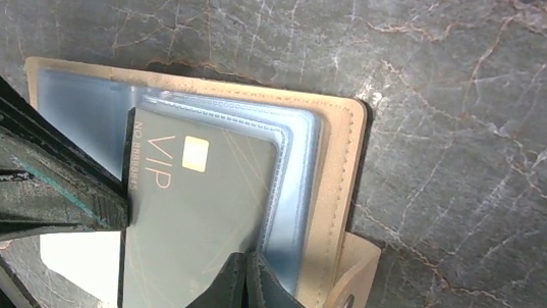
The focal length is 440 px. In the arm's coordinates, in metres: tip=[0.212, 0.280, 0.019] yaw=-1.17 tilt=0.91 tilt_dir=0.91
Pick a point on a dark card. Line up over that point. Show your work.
Dark card: at (200, 167)
Where the gripper would land: (264, 254)
Offset right in the picture ~ -0.016 m
Offset up in the picture ~ 0.032 m
Picture right, in the arm's axes = (cos(yaw), sin(yaw)) = (cos(-1.17), sin(-1.17)) = (0.390, -0.921)
Picture up, in the arm's axes = (-sin(yaw), cos(yaw)) = (0.921, 0.390)
Move = offset right * picture right + offset up * picture up = -0.016 * (0.390, -0.921) + 0.032 * (0.921, 0.390) = (0.023, 0.027) m
New position = tip + move = (0.212, 0.280) + (0.023, 0.027) = (0.235, 0.307) m
Length of the move = sqrt(0.023**2 + 0.027**2) = 0.035 m
Already lined up (within 0.02 m)? 0.035 >= 0.02, so no
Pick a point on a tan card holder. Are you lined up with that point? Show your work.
Tan card holder: at (340, 257)
Where the gripper would land: (264, 254)
Offset right in the picture ~ 0.031 m
Offset up in the picture ~ 0.003 m
Picture right, in the arm's axes = (cos(yaw), sin(yaw)) = (cos(-1.17), sin(-1.17)) = (0.390, -0.921)
Picture up, in the arm's axes = (-sin(yaw), cos(yaw)) = (0.921, 0.390)
Move = offset right * picture right + offset up * picture up = 0.031 * (0.390, -0.921) + 0.003 * (0.921, 0.390) = (0.015, -0.027) m
New position = tip + move = (0.212, 0.280) + (0.015, -0.027) = (0.227, 0.253) m
Length of the move = sqrt(0.015**2 + (-0.027)**2) = 0.031 m
Lined up (within 0.02 m)? 0.031 >= 0.02, so no
